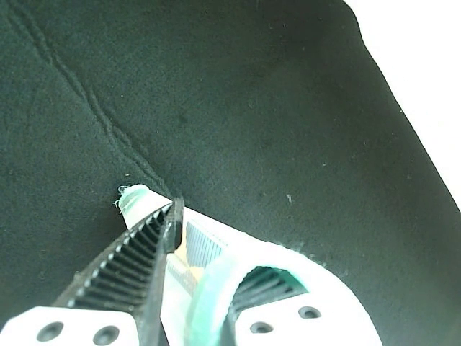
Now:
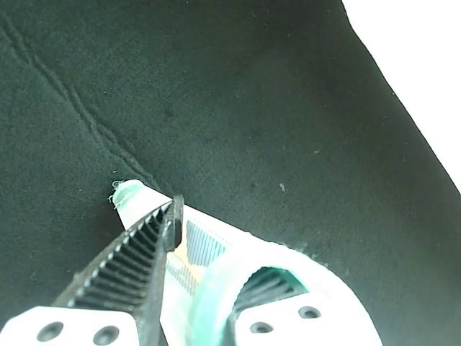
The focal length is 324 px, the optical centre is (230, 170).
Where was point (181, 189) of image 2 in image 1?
[191, 195]
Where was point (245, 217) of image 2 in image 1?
[252, 225]
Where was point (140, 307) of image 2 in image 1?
on the gripper
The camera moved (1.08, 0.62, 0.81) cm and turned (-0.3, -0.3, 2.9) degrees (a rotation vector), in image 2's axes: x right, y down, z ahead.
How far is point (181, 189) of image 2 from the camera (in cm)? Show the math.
In image 1: (191, 195)
Lens distortion: small
Corrected for the turn = (191, 195) rotated by (0.3, 0.3, -2.9) degrees = (194, 195)
Parallax in x = 194 − 181 = 13 px
Pixels from centre = 194 − 230 = -36 px
Depth = (focal length × move right − pixels from centre × move ahead) / parallax = (324 × 1.08 − (-36) × 0.81) / 13 = (349.92 − (-29.16)) / 13 = 379.08 / 13 = 29.2 cm
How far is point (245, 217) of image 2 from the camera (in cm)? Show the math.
In image 1: (252, 225)
Lens distortion: small
Corrected for the turn = (252, 225) rotated by (0.3, 0.3, -2.9) degrees = (256, 222)
Parallax in x = 256 − 245 = 11 px
Pixels from centre = 256 − 230 = 26 px
Depth = (focal length × move right − pixels from centre × move ahead) / parallax = (324 × 1.08 − 26 × 0.81) / 11 = (349.92 − 21.06) / 11 = 328.86 / 11 = 29.9 cm
